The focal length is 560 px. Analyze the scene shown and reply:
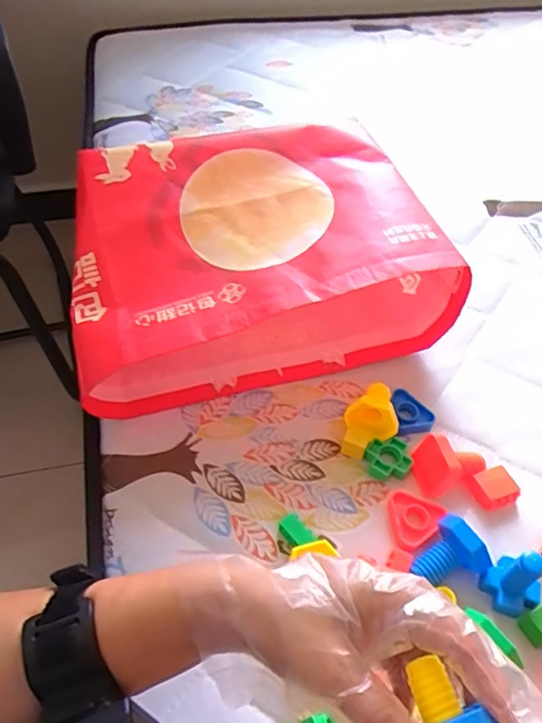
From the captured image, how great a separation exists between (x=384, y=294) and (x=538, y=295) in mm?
183

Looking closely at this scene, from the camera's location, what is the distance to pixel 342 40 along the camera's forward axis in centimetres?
100.1

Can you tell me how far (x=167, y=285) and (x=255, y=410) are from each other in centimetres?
13.9

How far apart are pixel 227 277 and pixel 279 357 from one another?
107 millimetres

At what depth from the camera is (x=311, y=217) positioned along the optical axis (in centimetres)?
52.5

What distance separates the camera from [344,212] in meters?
0.523

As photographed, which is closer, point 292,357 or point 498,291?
point 292,357

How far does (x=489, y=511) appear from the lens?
46.5cm

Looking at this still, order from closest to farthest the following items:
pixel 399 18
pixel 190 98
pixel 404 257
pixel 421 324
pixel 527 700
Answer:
1. pixel 527 700
2. pixel 404 257
3. pixel 421 324
4. pixel 190 98
5. pixel 399 18

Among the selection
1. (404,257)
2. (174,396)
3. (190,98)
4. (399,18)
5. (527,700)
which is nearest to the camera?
(527,700)

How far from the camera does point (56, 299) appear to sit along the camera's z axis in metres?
1.231

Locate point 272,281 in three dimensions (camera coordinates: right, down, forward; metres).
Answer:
(0.002, -0.068, 0.484)

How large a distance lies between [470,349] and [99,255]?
1.233 ft

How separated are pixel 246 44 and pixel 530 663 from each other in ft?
3.179

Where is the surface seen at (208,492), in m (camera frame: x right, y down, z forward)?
(-0.052, 0.108, 0.463)

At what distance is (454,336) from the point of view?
578 mm

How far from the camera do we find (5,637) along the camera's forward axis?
282mm

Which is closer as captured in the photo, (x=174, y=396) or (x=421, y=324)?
(x=174, y=396)

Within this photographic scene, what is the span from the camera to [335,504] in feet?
1.519

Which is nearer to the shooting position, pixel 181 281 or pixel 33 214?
pixel 181 281

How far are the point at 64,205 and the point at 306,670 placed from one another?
1.256m

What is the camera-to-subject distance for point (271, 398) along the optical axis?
52.9cm

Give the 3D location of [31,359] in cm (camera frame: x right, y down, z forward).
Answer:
(-46.1, -0.3, 108.1)
